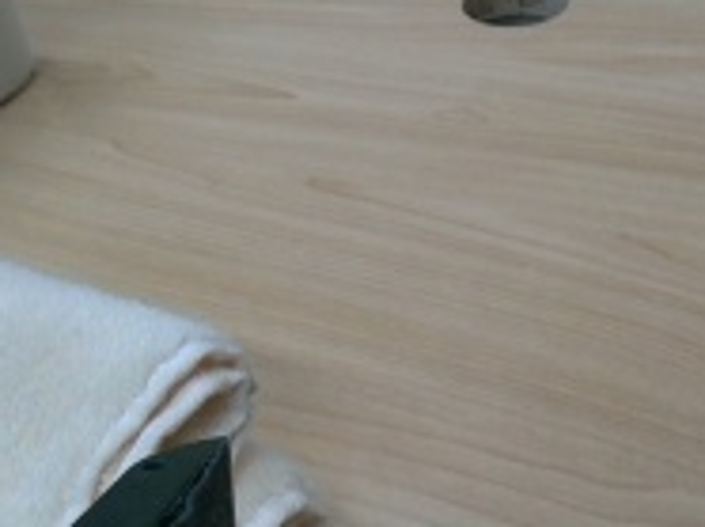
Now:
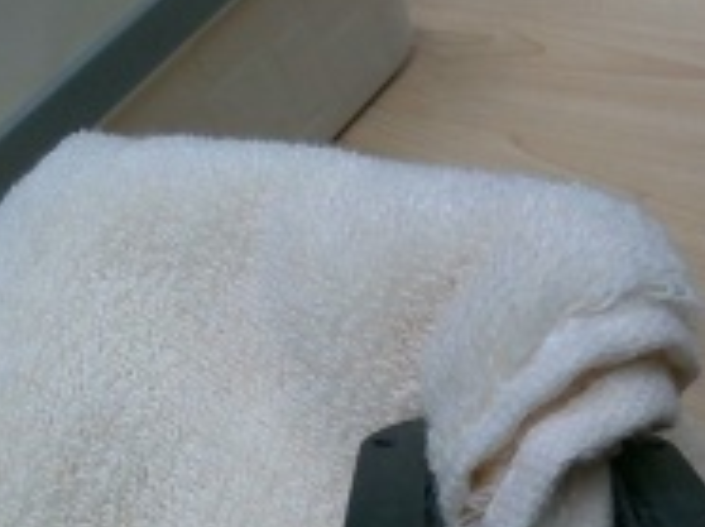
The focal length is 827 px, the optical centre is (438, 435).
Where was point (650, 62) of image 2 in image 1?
[239, 86]
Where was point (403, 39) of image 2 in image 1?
[23, 63]
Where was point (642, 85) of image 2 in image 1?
[229, 102]
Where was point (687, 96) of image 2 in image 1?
[264, 110]
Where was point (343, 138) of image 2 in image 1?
out of view
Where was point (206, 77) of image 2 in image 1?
out of view
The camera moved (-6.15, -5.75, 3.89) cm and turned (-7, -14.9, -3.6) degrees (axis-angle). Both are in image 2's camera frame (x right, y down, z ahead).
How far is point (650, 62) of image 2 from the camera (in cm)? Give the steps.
Match in image 1: (239, 86)
Lens distortion: small
With the camera's turn undone = (239, 86) rotated by (7, 14.9, 3.6) degrees = (479, -35)
Disparity in x = 479 − 650 = -171 px
Pixels from centre = 479 − 438 = 41 px
Depth = (focal length × move right − pixels from centre × move ahead) / disparity = (827 × (-6.15) − 41 × 3.89) / (-171) = (-5086.05 − 159.49) / (-171) = -5245.54 / (-171) = 30.7 cm
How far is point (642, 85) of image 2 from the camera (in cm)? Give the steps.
Match in image 1: (229, 102)
Lens distortion: small
With the camera's turn undone = (229, 102) rotated by (7, 14.9, 3.6) degrees = (468, -17)
Disparity in x = 468 − 642 = -174 px
Pixels from centre = 468 − 438 = 30 px
Depth = (focal length × move right − pixels from centre × move ahead) / disparity = (827 × (-6.15) − 30 × 3.89) / (-174) = (-5086.05 − 116.7) / (-174) = -5202.75 / (-174) = 29.9 cm
